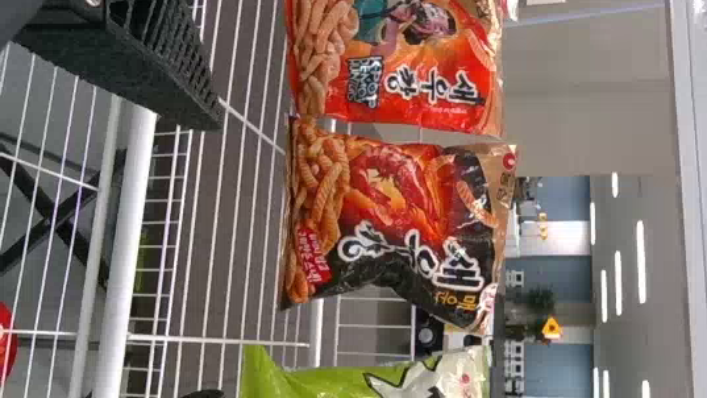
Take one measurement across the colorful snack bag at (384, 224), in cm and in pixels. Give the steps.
Actual size ≈ 18.8 cm
Endpoints: (287, 212), (505, 239)
Apparent size = √((505 - 287)² + (239 - 212)²) = 220 px
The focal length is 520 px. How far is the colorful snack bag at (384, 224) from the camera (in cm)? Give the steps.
Depth = focal length × actual size / apparent size = 520 × 18.8 / 220 = 44.4 cm
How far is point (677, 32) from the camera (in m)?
0.49
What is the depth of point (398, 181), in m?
0.42
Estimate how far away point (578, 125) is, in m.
1.76
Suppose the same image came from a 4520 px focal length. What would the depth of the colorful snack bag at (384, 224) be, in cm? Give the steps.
Depth = focal length × actual size / apparent size = 4520 × 18.8 / 220 = 386.3 cm
